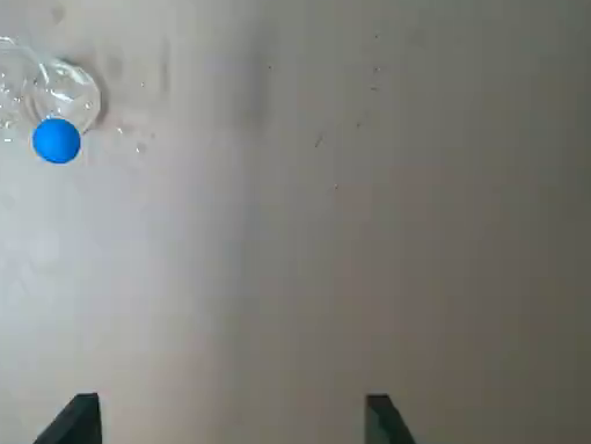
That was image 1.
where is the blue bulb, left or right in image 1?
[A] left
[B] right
A

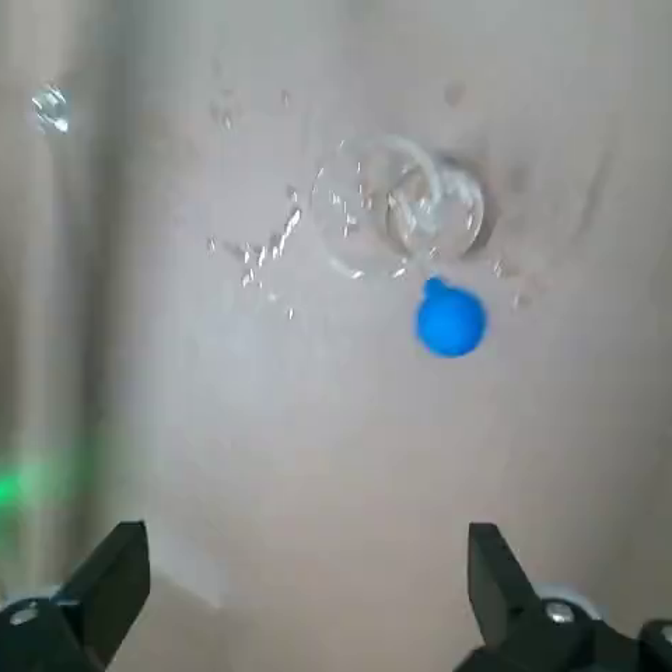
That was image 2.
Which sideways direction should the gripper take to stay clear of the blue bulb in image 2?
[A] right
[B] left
B

